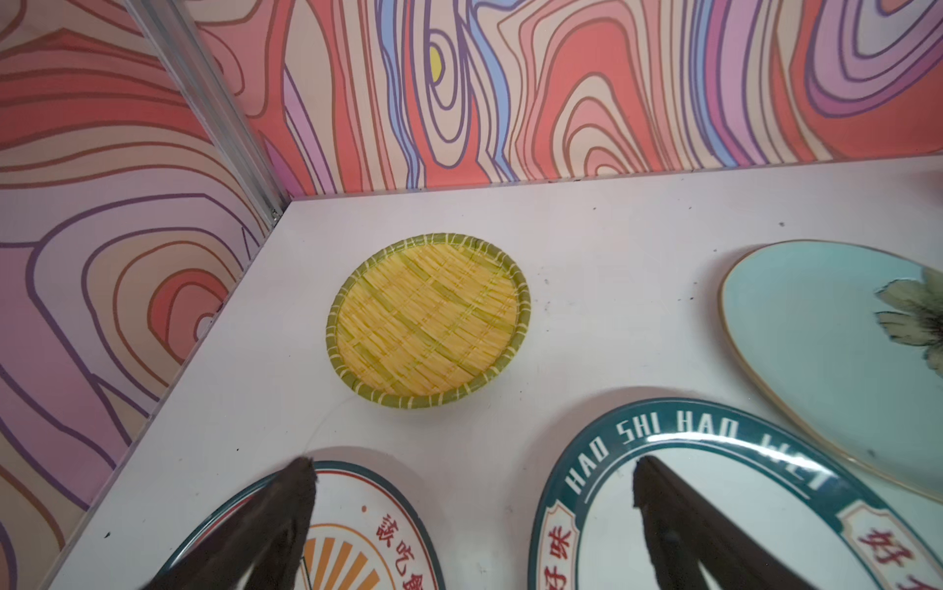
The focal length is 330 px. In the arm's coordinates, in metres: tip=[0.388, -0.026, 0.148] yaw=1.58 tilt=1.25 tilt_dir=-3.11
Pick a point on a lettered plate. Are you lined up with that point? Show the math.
Lettered plate: pixel (762, 503)
Where the gripper would land, going straight down: (490, 560)
Error right in the picture ≈ 0.165 m
Error up in the picture ≈ 0.022 m
Picture right, in the arm's axes = (cos(yaw), sin(yaw)) = (cos(1.58), sin(1.58)) = (-0.009, 1.000)
Picture up, in the arm's axes = (-sin(yaw), cos(yaw)) = (-1.000, -0.009)
Move = error right × picture right + error up × picture up = 0.165 × (-0.009, 1.000) + 0.022 × (-1.000, -0.009) = (-0.023, 0.165) m
Target = tip + move = (0.388, -0.026) + (-0.023, 0.165) = (0.365, 0.139) m
Distance to move = √((-0.023)² + 0.165²) = 0.167 m
Lined up (within 0.02 m)? 0.167 ≥ 0.02, so no
